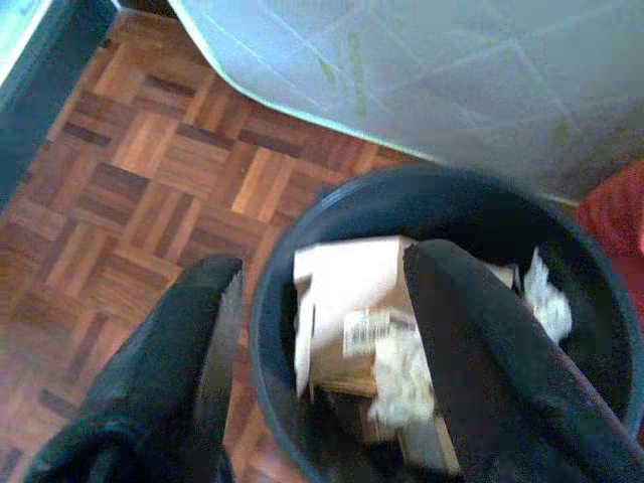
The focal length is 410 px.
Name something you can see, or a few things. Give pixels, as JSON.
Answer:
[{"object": "dark round bin", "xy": [469, 217]}]

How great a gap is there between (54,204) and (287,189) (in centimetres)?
43.8

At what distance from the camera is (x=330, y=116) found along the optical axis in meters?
0.636

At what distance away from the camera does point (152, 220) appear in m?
0.699

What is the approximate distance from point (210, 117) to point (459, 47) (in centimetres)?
47.8

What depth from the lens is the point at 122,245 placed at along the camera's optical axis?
0.698 m

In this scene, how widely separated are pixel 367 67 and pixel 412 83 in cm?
5.4

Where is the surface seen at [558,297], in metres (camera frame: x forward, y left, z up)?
(0.355, -0.207, -0.052)

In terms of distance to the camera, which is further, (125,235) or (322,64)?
(125,235)

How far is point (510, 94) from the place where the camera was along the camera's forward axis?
0.411 metres

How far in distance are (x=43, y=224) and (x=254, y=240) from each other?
1.319 ft

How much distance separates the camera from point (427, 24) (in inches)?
14.65

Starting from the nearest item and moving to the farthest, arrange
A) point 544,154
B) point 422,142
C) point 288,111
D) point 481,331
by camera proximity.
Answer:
point 481,331
point 544,154
point 422,142
point 288,111

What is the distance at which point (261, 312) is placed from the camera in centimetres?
34.2

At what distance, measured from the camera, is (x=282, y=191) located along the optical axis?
667mm

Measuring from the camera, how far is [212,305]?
7.2 cm

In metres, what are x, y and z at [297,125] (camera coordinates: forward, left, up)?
(0.687, 0.041, 0.189)

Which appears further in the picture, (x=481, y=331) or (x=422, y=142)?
(x=422, y=142)
